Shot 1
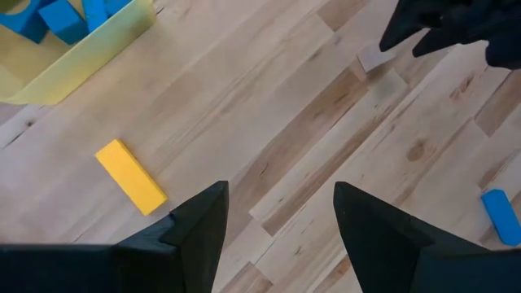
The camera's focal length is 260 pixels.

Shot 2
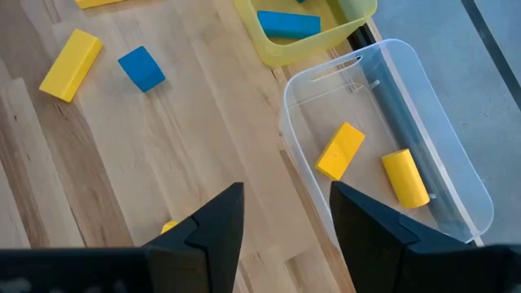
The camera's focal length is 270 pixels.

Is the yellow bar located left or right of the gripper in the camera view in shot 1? left
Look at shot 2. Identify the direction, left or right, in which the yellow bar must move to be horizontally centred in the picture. right
